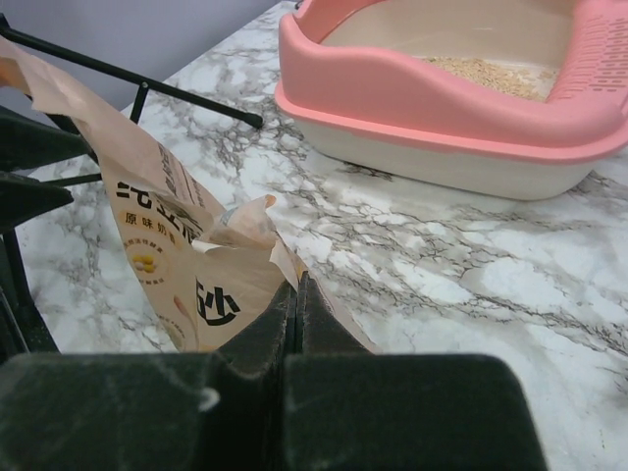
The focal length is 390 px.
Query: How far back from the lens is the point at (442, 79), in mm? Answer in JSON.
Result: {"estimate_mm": 313}
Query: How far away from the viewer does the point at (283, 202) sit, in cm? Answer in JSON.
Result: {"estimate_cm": 45.9}
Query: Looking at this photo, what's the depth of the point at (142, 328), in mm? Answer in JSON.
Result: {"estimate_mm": 398}
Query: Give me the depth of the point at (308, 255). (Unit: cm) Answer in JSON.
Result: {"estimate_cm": 40.1}
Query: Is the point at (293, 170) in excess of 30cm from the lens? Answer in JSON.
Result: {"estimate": true}
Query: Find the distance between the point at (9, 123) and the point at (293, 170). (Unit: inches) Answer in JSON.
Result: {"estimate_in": 11.3}
